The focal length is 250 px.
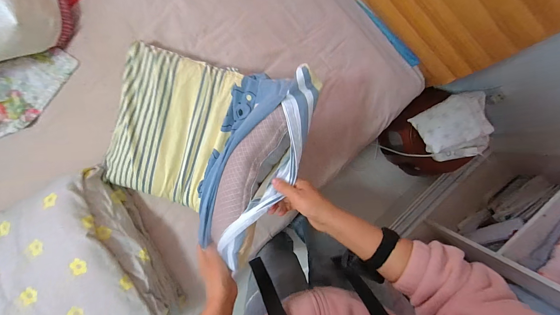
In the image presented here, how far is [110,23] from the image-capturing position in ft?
2.505

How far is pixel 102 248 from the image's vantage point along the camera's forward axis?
0.651m

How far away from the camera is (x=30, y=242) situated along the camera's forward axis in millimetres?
646

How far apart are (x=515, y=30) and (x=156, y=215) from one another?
40.66 inches

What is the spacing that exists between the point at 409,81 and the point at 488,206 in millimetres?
806

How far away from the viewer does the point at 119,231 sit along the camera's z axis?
69.4cm

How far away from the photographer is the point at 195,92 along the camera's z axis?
70.6cm

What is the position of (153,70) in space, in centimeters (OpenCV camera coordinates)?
(-35.5, -24.2, 70.8)

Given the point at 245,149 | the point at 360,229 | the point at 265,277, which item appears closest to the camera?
the point at 360,229

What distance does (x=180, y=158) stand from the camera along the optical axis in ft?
2.411

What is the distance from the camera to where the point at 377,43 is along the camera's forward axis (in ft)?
2.539

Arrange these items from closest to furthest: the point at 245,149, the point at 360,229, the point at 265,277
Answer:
the point at 360,229, the point at 245,149, the point at 265,277

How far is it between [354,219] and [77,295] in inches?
28.02

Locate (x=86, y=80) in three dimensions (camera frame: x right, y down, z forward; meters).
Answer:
(-0.599, -0.240, 0.785)

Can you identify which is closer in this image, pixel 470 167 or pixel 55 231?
pixel 55 231

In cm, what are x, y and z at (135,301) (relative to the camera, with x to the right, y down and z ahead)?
(-37.1, 36.9, 64.9)

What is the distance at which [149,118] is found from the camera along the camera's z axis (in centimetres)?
71.9

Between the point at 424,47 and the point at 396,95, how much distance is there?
0.491 ft

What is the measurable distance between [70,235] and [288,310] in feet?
1.900

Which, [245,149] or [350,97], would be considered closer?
[245,149]

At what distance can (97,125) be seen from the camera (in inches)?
33.13

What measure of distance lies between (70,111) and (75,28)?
25.0 cm

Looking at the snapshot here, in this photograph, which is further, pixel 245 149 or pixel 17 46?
pixel 17 46
